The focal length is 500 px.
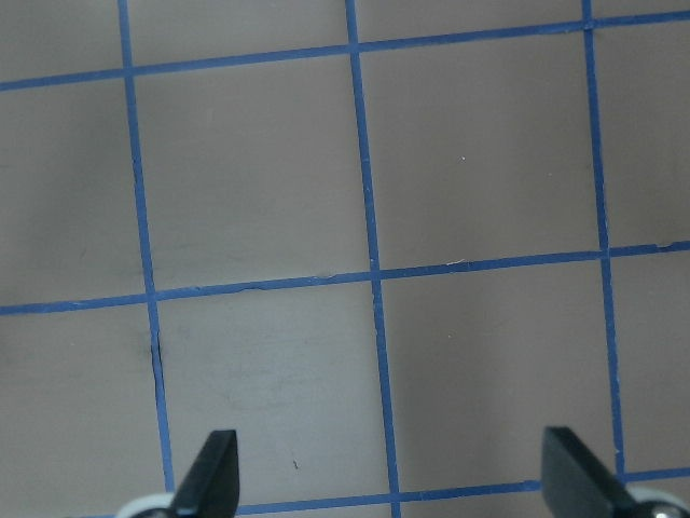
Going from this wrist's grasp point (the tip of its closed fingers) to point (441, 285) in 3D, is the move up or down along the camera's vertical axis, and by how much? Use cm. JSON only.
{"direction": "up", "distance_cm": 3.0}

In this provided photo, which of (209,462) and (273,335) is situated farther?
(273,335)

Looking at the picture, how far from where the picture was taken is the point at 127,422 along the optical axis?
53.8cm

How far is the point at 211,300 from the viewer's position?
20.97 inches

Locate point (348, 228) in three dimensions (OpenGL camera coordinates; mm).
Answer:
(-1, 32, -527)

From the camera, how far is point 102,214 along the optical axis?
1.748 feet

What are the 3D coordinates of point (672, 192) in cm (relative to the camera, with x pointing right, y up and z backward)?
(33.6, 6.8, -51.8)

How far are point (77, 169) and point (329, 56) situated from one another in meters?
0.295

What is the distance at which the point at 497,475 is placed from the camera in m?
0.529

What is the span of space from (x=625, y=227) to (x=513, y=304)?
142 millimetres

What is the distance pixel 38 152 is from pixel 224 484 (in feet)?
1.742

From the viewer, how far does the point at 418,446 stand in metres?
0.531

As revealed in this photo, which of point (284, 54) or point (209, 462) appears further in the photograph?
point (284, 54)

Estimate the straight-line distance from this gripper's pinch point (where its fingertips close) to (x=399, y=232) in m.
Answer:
0.378

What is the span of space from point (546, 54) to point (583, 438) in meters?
0.405

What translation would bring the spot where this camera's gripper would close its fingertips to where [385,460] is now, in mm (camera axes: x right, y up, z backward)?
(26, -157, -372)

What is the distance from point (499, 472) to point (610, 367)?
0.161 metres

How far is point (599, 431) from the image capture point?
1.724ft

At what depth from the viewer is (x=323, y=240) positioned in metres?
0.528

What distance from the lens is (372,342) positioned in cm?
53.0

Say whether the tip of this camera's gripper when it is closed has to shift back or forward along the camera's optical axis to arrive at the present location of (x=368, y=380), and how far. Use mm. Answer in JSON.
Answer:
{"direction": "forward", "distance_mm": 370}

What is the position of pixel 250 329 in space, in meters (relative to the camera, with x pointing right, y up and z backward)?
(-0.106, -0.076, -0.532)

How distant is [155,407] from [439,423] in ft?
0.999

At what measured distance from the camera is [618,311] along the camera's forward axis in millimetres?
522
